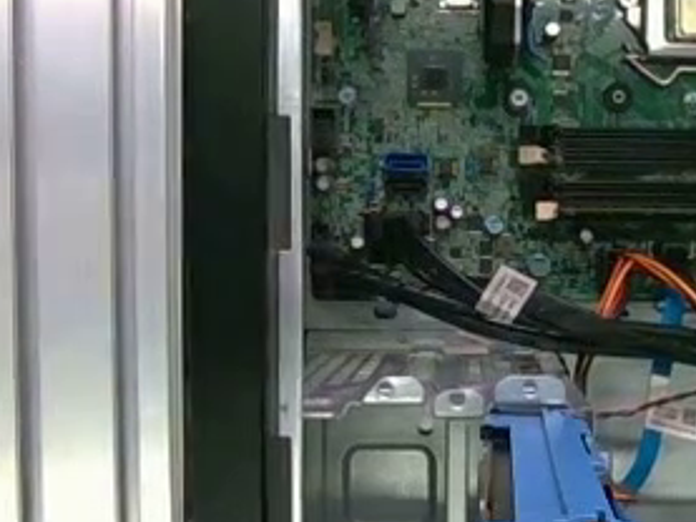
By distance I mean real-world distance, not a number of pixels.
Q1. Say how far pixel x=134, y=3 is from pixel x=101, y=382. Tell me briefly.
A1. About 15.6 centimetres.

Q2. Taking 70 centimetres as the threshold, is pixel x=101, y=382 beyond it from the camera? Return a boolean.
A2. false

Q3. Any idea how far pixel x=327, y=156 is from pixel x=144, y=189? Answer in a sentence.
A3. The distance is about 8.3 centimetres.

